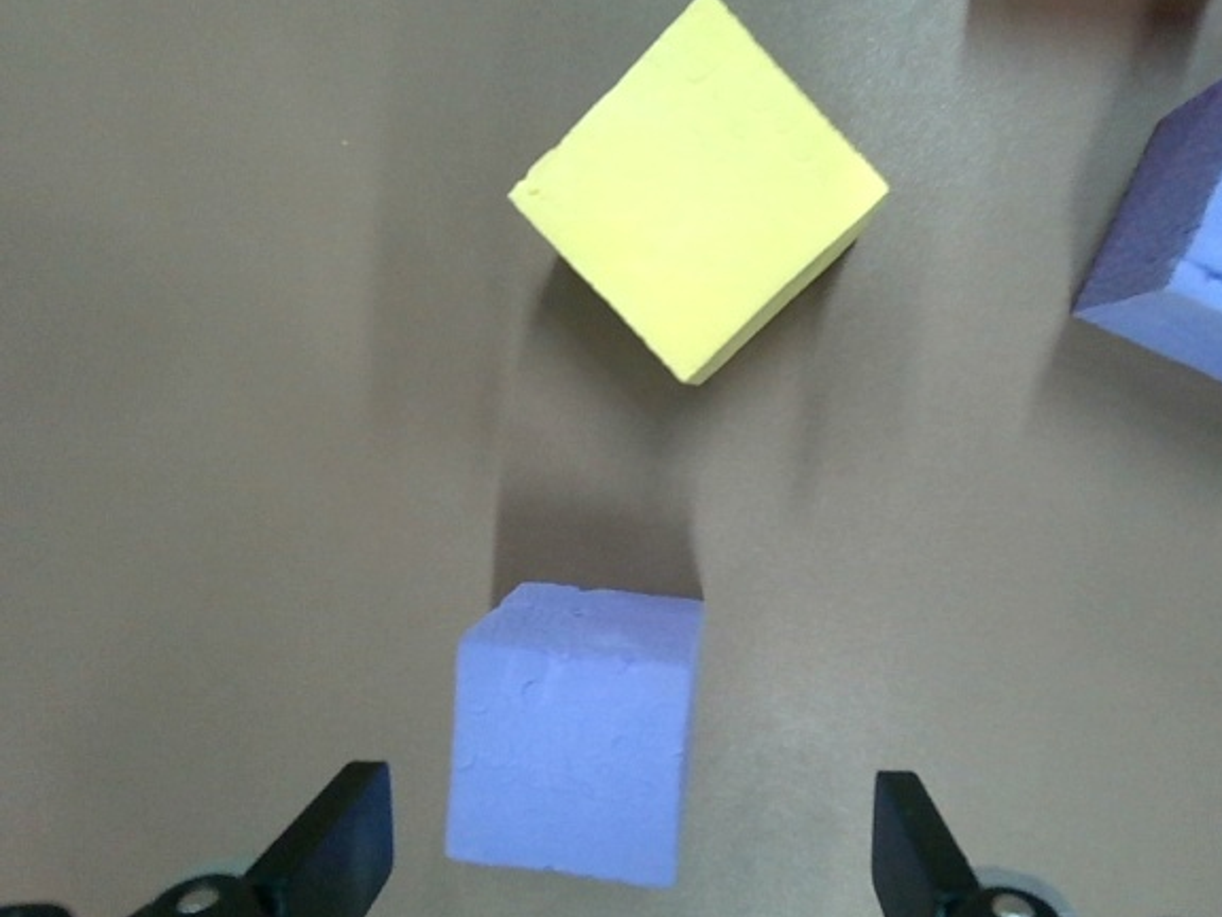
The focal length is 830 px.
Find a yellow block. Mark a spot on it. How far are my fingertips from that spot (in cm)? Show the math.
Where the fingertips would meet: pixel (634, 812), depth ≈ 16.4 cm
Yellow block: pixel (701, 185), depth ≈ 18.3 cm
Forward = object depth − fingertip depth = 18.3 − 16.4 = 1.9 cm
Right of the fingertips ≈ 1.4 cm
Down from the fingertips ≈ -13.3 cm
Total distance = √(forward² + right² + down²) = √(1.9² + 1.4² + (-13.3)²) = 13.5 cm
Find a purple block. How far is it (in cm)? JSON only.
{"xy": [580, 733], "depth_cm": 20.2}
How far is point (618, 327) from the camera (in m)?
0.247
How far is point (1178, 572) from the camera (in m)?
0.244
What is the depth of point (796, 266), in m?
0.184
